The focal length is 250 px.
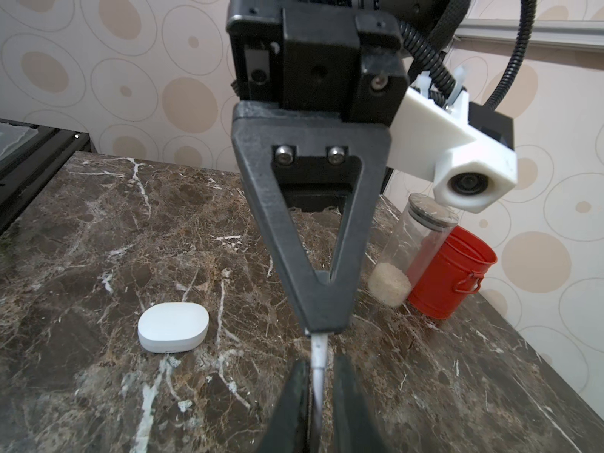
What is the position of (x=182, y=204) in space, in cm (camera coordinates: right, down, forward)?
(-19.8, -3.5, 44.3)

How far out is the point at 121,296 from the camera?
28.5 centimetres

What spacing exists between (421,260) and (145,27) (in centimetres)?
59.3

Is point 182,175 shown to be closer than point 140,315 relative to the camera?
No

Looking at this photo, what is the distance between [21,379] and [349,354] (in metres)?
0.288

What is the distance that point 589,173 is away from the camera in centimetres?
37.1

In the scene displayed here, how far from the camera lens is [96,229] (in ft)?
1.150

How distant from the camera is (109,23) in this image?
457 mm

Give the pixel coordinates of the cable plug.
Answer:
[319, 349]

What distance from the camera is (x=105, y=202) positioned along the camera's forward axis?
1.295ft

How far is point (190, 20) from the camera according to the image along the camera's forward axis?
0.480m

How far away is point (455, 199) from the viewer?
137mm

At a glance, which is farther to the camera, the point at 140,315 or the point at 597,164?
the point at 597,164

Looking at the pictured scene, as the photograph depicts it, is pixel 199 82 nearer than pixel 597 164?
No

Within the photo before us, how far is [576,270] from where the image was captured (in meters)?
0.381

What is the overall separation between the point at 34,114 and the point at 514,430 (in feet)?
2.855

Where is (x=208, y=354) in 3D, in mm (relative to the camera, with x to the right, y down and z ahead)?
(-91, 119, 260)

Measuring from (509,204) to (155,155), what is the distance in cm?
75.5
